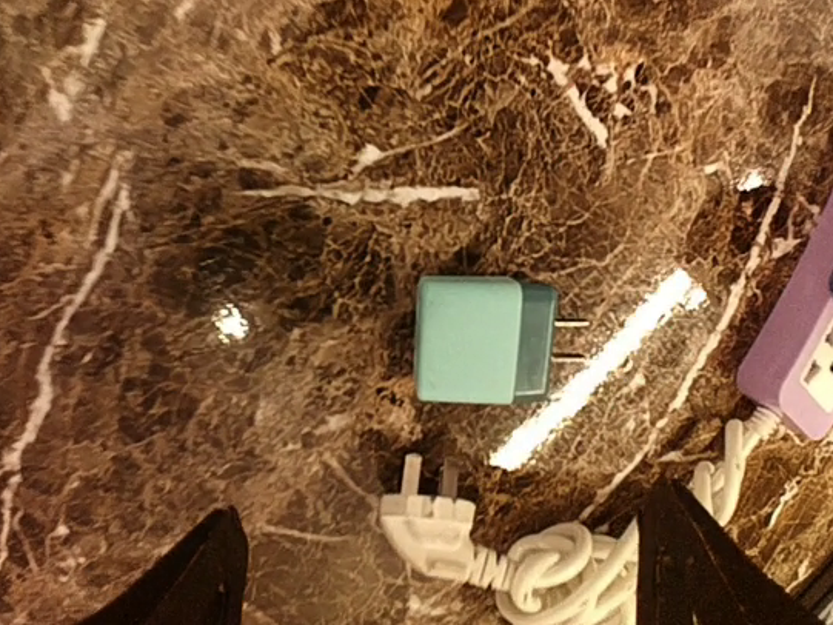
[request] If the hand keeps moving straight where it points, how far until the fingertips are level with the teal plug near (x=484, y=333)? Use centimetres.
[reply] The fingertips would draw level with the teal plug near (x=484, y=333) after a forward move of 8.0 cm.
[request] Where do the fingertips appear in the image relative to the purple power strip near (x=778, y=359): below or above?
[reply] The fingertips appear below the purple power strip near (x=778, y=359) in the image.
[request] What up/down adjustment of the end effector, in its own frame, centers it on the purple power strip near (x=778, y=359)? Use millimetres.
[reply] The up/down move of the end effector in its own frame that lines it up with the purple power strip near (x=778, y=359) is 26 mm down.
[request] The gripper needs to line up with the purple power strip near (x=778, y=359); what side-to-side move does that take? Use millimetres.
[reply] The arm's lateral step to align the jaws with the purple power strip near (x=778, y=359) is 157 mm right.
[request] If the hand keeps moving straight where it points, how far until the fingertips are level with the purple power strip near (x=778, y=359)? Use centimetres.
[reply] Projected onto the approach axis, the distance from the fingertips to the purple power strip near (x=778, y=359) comes to 8.7 cm.
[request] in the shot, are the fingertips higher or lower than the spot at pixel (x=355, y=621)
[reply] In the shot, the fingertips appear higher than the spot at pixel (x=355, y=621).
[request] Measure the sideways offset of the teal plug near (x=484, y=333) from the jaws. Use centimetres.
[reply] I need to move sideways to line up with the teal plug near (x=484, y=333), and the move is 2.3 cm right.
